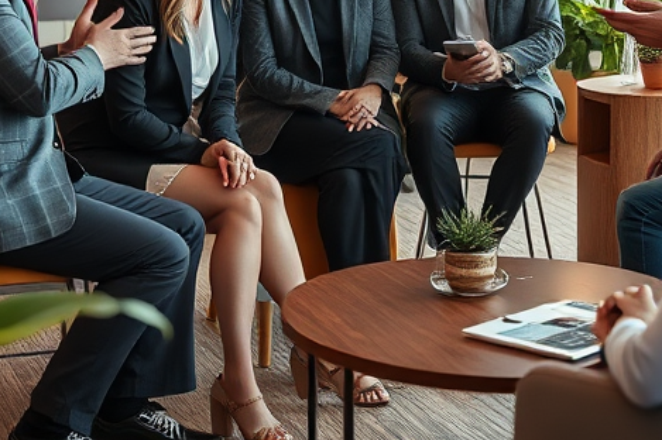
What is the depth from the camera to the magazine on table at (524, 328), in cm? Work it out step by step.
Edges: (466, 327), (599, 356)
Physical size across the view ≈ 23.1 cm
Apparent size = √((599 − 466)² + (356 − 327)²) = 136 px
Focal length ≈ 1460 px
Distance from the camera = focal length × physical size ÷ apparent size = 1460 × 23.1 ÷ 136 = 248.0 cm
